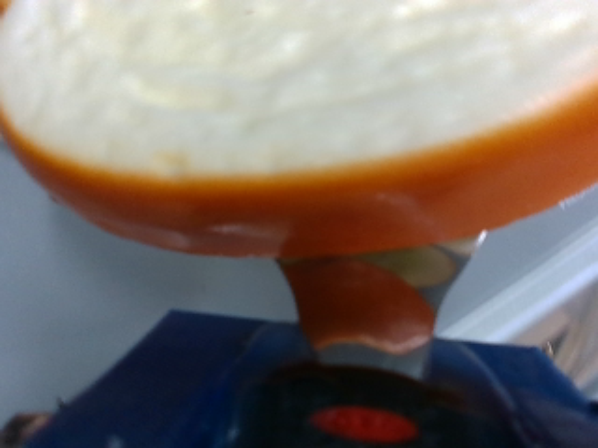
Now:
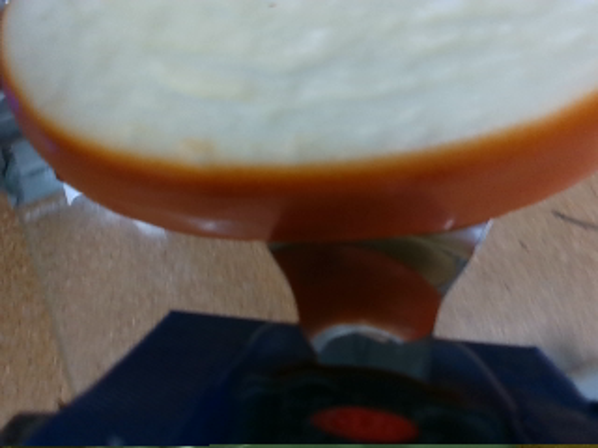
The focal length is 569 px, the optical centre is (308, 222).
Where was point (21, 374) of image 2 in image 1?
out of view
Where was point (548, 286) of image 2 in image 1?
out of view
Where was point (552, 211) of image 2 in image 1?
out of view
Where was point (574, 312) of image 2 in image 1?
out of view
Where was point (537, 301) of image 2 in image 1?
out of view
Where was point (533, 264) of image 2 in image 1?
out of view
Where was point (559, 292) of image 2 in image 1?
out of view
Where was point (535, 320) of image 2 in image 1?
out of view
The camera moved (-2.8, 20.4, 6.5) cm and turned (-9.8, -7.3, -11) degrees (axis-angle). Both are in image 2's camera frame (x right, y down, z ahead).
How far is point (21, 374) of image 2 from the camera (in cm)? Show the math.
In image 1: out of view, so can't triangulate
Estimated depth ~ 26.9 cm
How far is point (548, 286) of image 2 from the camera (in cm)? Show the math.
In image 1: out of view, so can't triangulate
Estimated depth ~ 26.2 cm
